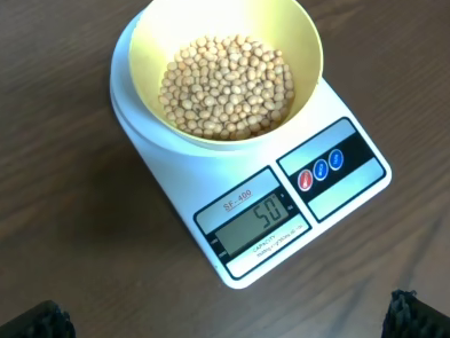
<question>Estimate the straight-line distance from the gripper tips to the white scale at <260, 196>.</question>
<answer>7.0 inches from the fingertips.</answer>
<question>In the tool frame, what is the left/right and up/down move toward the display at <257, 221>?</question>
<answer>The gripper should go 0.8 inches to the right and 2.6 inches down.</answer>
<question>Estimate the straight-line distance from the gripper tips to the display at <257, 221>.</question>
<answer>6.8 inches from the fingertips.</answer>
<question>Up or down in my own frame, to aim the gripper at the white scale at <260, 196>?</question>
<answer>It's down.</answer>
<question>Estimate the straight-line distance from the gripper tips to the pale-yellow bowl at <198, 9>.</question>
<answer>9.0 inches from the fingertips.</answer>
